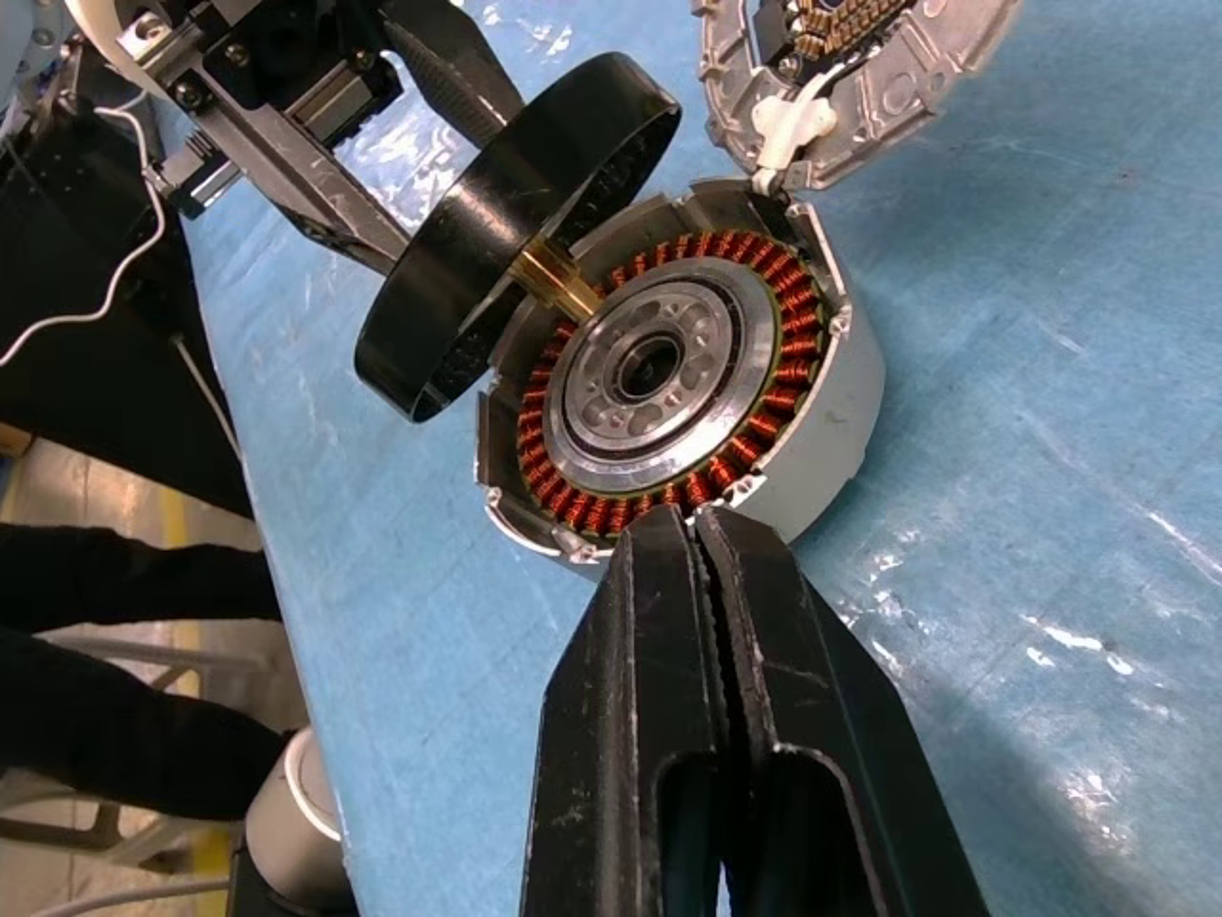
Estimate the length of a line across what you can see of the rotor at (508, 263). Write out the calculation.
Physical size ~ 7.1 cm
Edge pixels: (391, 401), (657, 88)
Size in the image = sqrt((657 - 391)**2 + (401 - 88)**2) = 411 px
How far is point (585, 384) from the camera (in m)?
0.164
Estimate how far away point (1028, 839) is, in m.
0.109
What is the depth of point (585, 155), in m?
0.119
